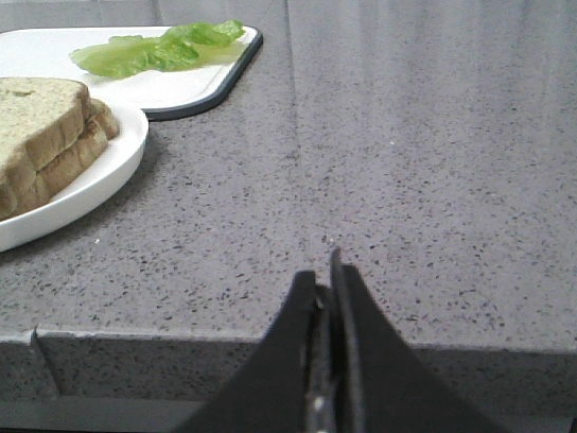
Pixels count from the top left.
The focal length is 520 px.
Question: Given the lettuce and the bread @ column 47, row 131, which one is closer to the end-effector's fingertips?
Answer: the bread

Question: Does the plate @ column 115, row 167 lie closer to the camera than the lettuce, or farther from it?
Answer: closer

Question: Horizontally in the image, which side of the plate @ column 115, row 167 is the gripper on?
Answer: right

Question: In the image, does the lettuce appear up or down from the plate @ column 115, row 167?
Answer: up

